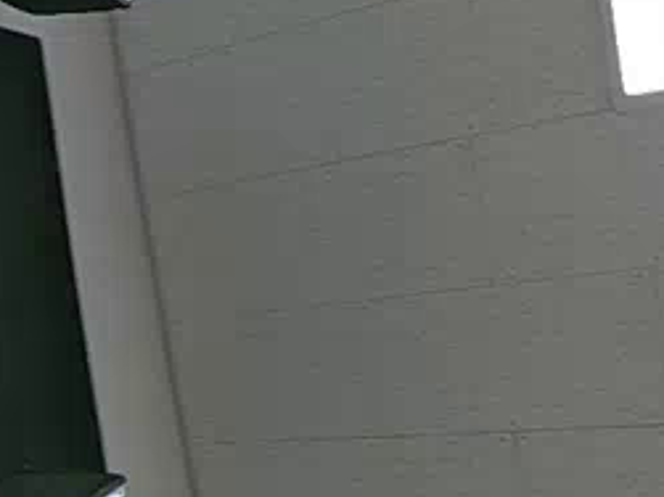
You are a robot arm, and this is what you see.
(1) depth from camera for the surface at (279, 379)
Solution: ~131.7 centimeters
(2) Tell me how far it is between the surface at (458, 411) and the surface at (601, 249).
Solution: ~43.5 centimeters
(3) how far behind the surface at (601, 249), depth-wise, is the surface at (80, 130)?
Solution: ~27.7 centimeters
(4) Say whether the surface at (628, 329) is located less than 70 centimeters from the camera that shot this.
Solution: no
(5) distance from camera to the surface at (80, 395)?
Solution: ~116.6 centimeters
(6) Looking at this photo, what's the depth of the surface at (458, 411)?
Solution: ~115.1 centimeters
